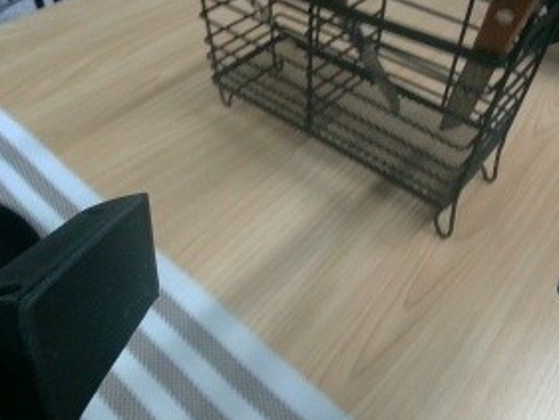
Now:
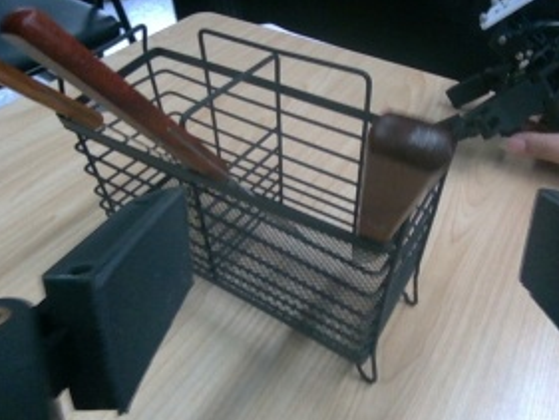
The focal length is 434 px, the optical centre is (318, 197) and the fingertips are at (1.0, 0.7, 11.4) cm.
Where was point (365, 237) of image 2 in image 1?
[480, 49]
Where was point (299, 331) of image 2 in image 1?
[388, 181]
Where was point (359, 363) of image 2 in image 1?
[436, 219]
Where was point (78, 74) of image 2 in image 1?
out of view
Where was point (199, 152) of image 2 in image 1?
out of view
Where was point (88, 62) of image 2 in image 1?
out of view
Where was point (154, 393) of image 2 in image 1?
[246, 221]
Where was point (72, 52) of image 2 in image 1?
out of view
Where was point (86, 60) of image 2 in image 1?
out of view
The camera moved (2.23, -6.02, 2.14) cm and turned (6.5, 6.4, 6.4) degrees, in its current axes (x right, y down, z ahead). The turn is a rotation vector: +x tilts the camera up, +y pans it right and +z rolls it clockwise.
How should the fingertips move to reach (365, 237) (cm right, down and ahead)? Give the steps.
Match in image 1: (480, 49)
Lens distortion: small
Without the rotation = (480, 49) rotated by (-6.5, -6.4, -6.4) degrees = (409, 93)
Shift in y = 93 − 237 = -144 px
Pixels from centre = 93 − 197 = -104 px
Depth = (focal length × move down − pixels from centre × move ahead) / shift = (434 × (-6.02) − (-104) × 2.14) / (-144) = (-2612.68 − (-222.56)) / (-144) = -2390.12 / (-144) = 16.6 cm
Right of the camera = (x − centre x) × depth / focal length = (365 − 318) × 16.6 / 434 = 1.8 cm
Down from the camera = (y − centre y) × depth / focal length = (237 − 197) × 16.6 / 434 = 1.5 cm
Offset = (right, down, depth) − fingertips = (1.8, 1.5, 16.6) − (1.0, 0.7, 11.4) = (0.8, 0.8, 5.2) cm
Is that point where the fingertips would close? no
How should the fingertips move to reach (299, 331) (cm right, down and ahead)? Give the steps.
Match in image 1: (388, 181)
Lens distortion: small
Without the rotation = (388, 181) rotated by (-6.5, -6.4, -6.4) degrees = (340, 225)
Shift in y = 225 − 331 = -106 px
Pixels from centre = 225 − 197 = 28 px
Depth = (focal length × move down − pixels from centre × move ahead) / shift = (434 × (-6.02) − 28 × 2.14) / (-106) = (-2612.68 − 59.92) / (-106) = -2672.6 / (-106) = 25.2 cm
Right of the camera = (x − centre x) × depth / focal length = (299 − 318) × 25.2 / 434 = -1.1 cm
Down from the camera = (y − centre y) × depth / focal length = (331 − 197) × 25.2 / 434 = 7.8 cm
Offset = (right, down, depth) − fingertips = (-1.1, 7.8, 25.2) − (1.0, 0.7, 11.4) = (-2.1, 7.1, 13.8) cm
Is that point where the fingertips would close? no
